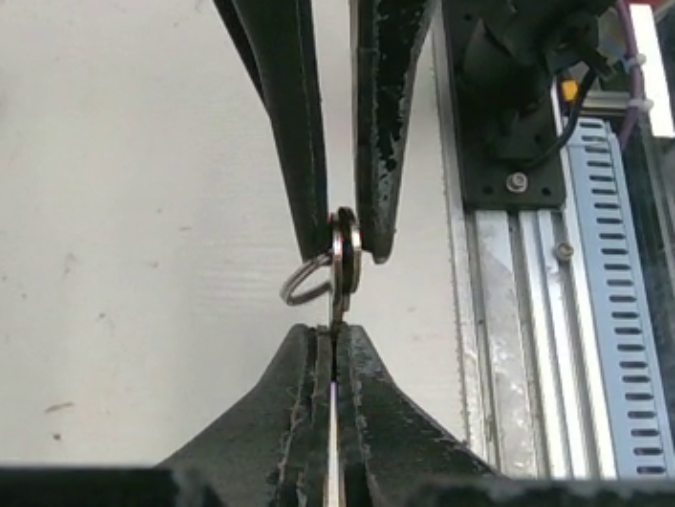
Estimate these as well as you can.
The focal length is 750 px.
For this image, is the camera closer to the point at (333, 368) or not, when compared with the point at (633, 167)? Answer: yes
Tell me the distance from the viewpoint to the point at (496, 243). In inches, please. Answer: 19.3 inches
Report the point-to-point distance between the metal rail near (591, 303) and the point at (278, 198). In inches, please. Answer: 8.4 inches
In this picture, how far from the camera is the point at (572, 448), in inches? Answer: 17.6 inches
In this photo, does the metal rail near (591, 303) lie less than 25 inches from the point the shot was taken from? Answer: yes
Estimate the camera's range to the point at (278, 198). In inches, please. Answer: 19.0 inches
